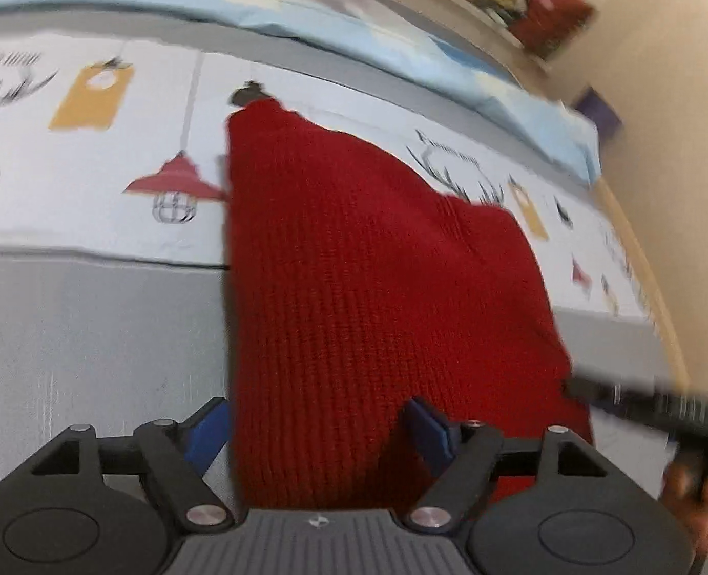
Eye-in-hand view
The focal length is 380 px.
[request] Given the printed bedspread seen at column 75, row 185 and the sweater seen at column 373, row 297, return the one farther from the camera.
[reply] The printed bedspread.
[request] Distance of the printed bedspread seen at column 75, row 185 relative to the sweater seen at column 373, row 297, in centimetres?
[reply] Approximately 22.7cm.
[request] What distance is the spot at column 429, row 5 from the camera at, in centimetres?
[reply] Approximately 103.1cm.
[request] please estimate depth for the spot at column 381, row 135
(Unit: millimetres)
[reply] Approximately 449mm.
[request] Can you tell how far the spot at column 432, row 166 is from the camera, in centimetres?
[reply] Approximately 47.1cm.
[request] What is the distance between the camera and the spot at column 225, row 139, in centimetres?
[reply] Approximately 31.3cm.
